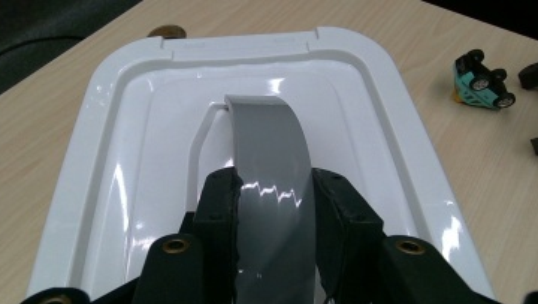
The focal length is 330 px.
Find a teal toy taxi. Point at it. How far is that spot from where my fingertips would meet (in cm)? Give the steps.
Where the fingertips would meet: at (274, 201), depth ≈ 11.4 cm
Teal toy taxi: at (480, 92), depth ≈ 30.7 cm
Ahead = object depth − fingertip depth = 30.7 − 11.4 = 19.3 cm
Right of the fingertips ≈ 21.4 cm
Down from the fingertips ≈ -9.1 cm
Total distance = √(ahead² + right² + down²) = √(19.3² + 21.4² + (-9.1)²) = 30.2 cm
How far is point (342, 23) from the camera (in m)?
0.404
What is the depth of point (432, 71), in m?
0.357
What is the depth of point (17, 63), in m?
1.345
